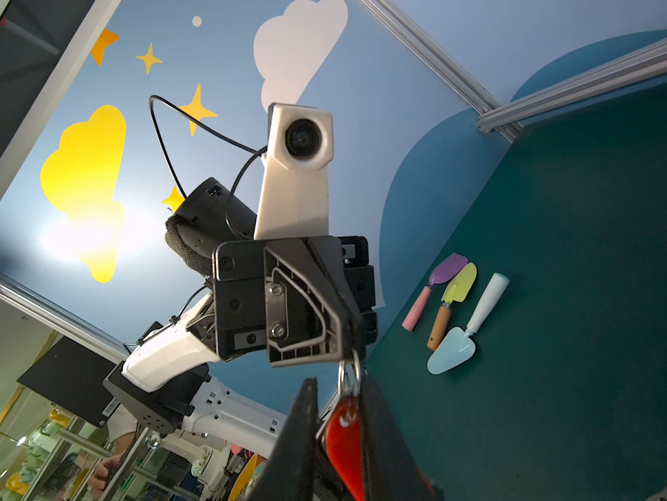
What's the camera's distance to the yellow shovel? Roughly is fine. Around 23 inches
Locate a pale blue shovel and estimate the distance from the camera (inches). [452, 351], 20 inches
